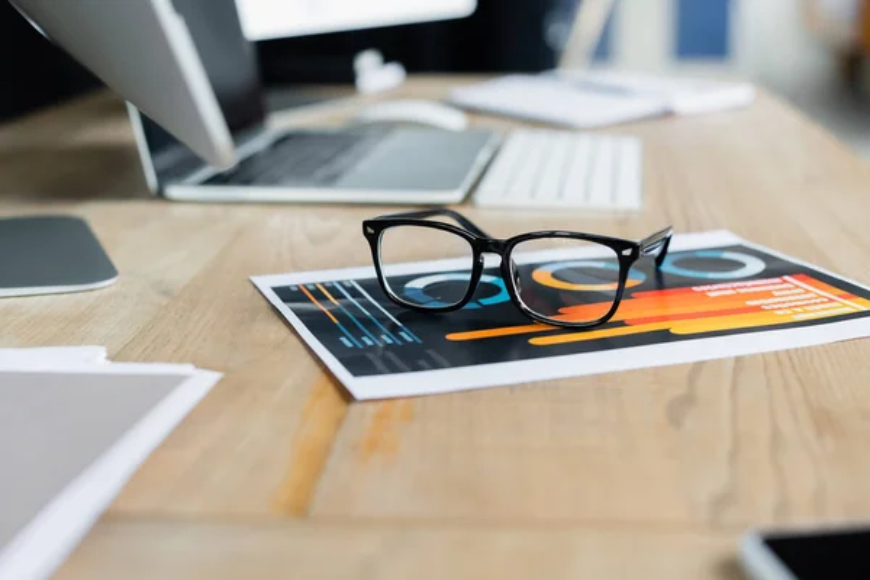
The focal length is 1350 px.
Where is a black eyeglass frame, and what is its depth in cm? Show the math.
Location: (505, 253)
Edge pixels: (369, 244), (659, 267)
Size in pixels = √((659 - 369)² + (267 - 244)²) = 291 px
Physical size ≈ 14.5 cm
Depth = focal length · physical size / size in pixels = 1350 · 14.5 / 291 = 67.3 cm
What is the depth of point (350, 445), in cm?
56.7
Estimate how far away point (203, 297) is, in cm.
71.7
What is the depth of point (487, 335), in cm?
64.9
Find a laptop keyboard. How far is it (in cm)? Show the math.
Location: (302, 160)
Edge pixels: (205, 183), (387, 135)
Size in pixels = √((387 - 205)² + (183 - 135)²) = 188 px
Physical size ≈ 13.6 cm
Depth = focal length · physical size / size in pixels = 1350 · 13.6 / 188 = 97.7 cm
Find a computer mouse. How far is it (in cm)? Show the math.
Location: (413, 115)
Edge pixels: (360, 112), (467, 118)
Size in pixels = √((467 - 360)² + (118 - 112)²) = 107 px
Physical size ≈ 9.1 cm
Depth = focal length · physical size / size in pixels = 1350 · 9.1 / 107 = 114.8 cm
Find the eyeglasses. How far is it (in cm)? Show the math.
Location: (525, 267)
Edge pixels: (371, 255), (659, 264)
Size in pixels = √((659 - 371)² + (264 - 255)²) = 288 px
Physical size ≈ 15.1 cm
Depth = focal length · physical size / size in pixels = 1350 · 15.1 / 288 = 70.8 cm
